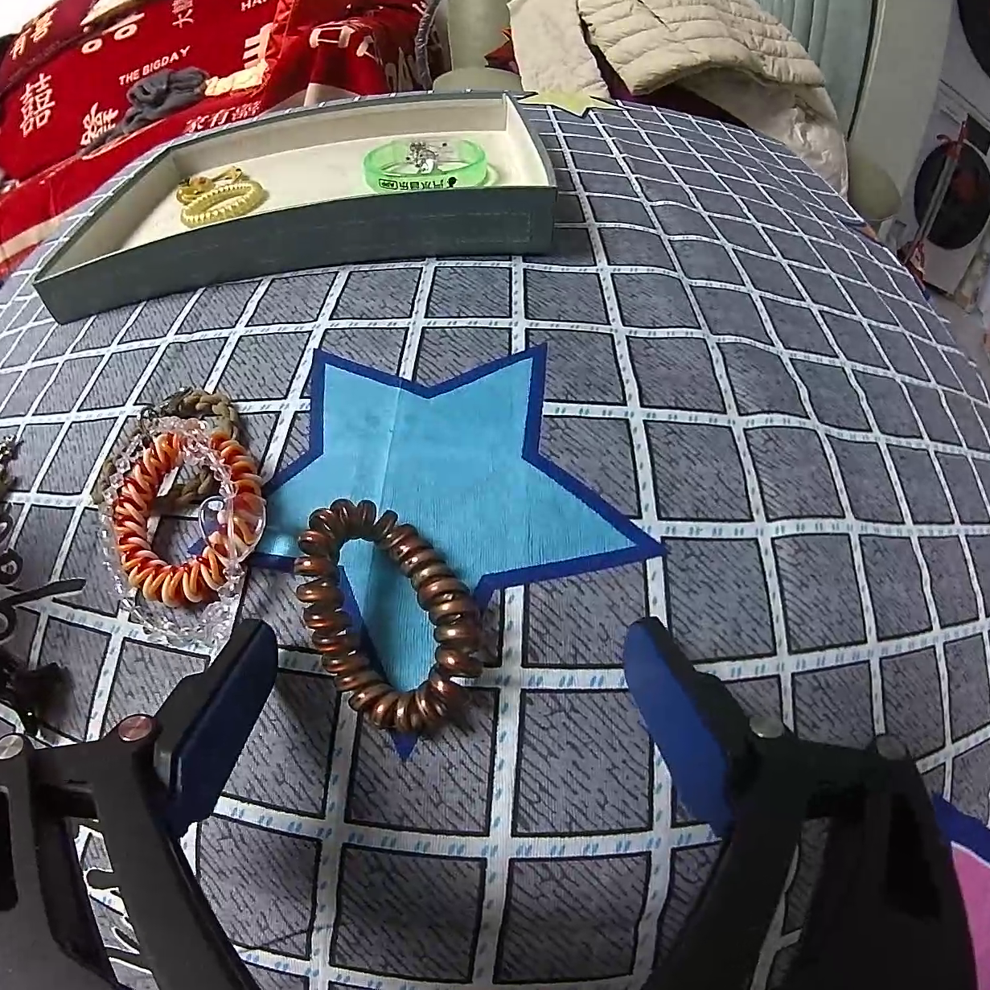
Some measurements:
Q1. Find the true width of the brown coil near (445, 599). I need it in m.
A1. about 0.037 m

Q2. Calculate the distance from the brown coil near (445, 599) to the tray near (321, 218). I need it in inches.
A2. about 6.7 in

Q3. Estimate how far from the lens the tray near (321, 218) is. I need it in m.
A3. about 0.186 m

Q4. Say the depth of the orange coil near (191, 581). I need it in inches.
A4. about 4.8 in

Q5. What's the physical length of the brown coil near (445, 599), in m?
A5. about 0.060 m

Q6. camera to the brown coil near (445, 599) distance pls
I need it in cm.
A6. about 11.3 cm

